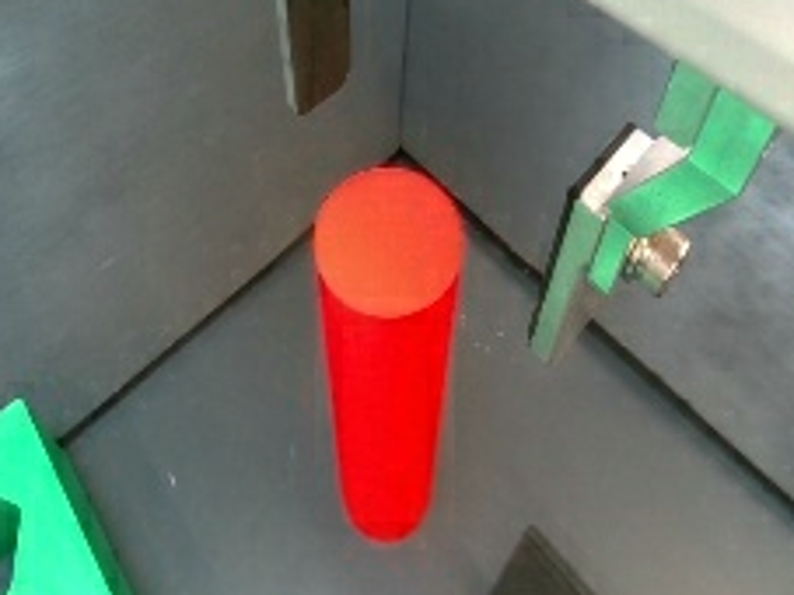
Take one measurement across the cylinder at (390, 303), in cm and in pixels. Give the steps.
Physical span ≈ 15.0 cm
Edge pixels: (390, 169), (390, 540)
Apparent span = 540 - 169 = 371 px
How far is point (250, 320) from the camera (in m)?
0.35
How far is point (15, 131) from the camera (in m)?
0.28
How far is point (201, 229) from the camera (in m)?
0.34
